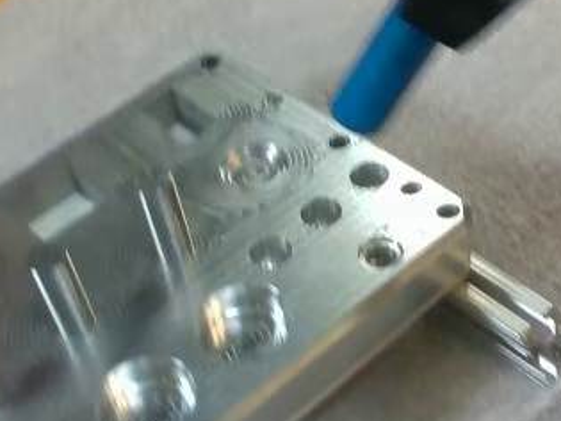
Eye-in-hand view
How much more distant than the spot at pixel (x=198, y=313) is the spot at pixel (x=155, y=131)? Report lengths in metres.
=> Approximately 0.079 m
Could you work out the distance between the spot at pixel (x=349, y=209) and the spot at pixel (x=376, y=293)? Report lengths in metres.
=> Approximately 0.047 m
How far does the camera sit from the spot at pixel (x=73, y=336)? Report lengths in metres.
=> Approximately 0.438 m
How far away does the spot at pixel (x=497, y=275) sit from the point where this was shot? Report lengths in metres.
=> Approximately 0.471 m
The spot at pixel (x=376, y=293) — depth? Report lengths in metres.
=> Approximately 0.433 m
